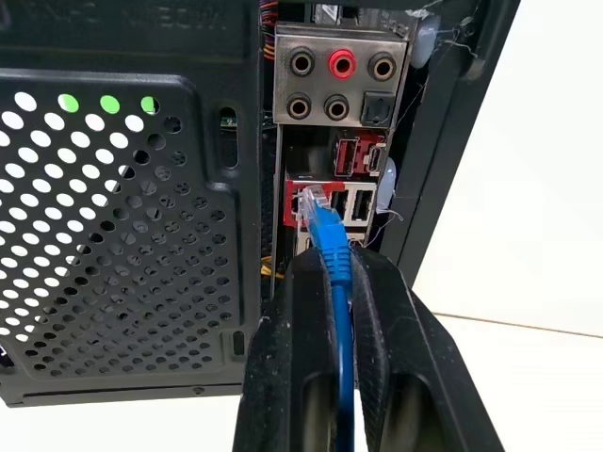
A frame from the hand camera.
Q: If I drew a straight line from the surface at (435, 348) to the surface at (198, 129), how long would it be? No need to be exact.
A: About 9 cm.
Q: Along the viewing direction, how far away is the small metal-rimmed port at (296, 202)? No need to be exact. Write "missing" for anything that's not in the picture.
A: About 13 cm.
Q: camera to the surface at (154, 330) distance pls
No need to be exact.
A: About 17 cm.
